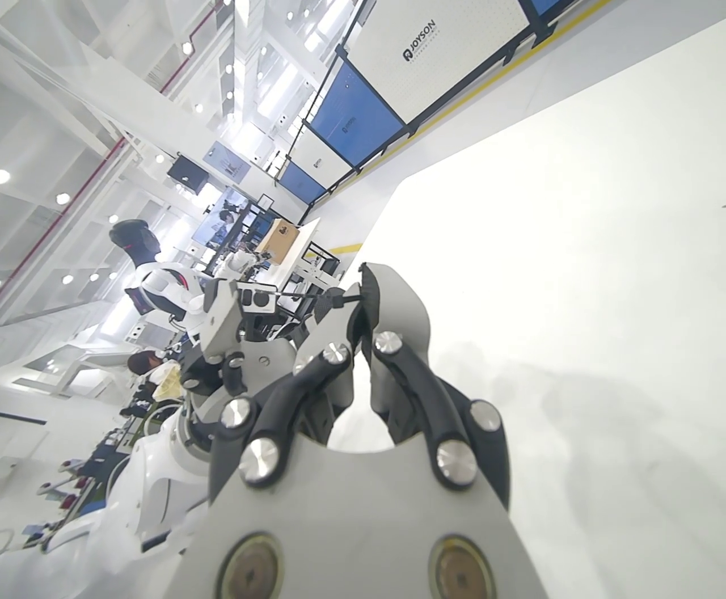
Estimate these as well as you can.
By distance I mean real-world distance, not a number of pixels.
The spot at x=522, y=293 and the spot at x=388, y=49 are 292 centimetres apart.
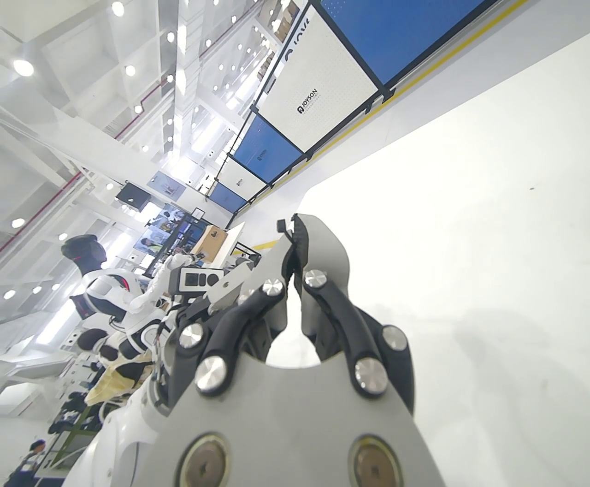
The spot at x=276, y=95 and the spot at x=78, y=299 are 273 centimetres apart.
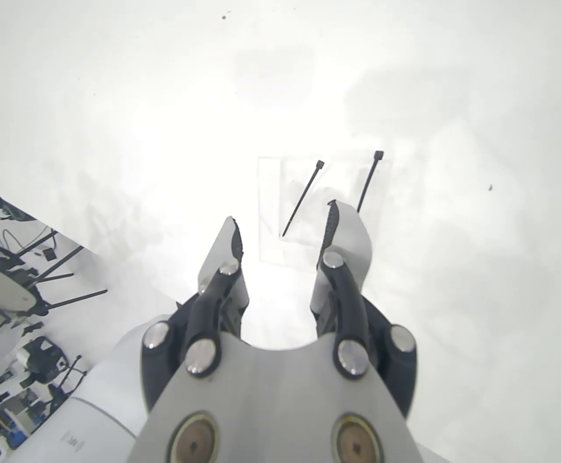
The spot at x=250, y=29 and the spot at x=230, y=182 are 13 centimetres apart.
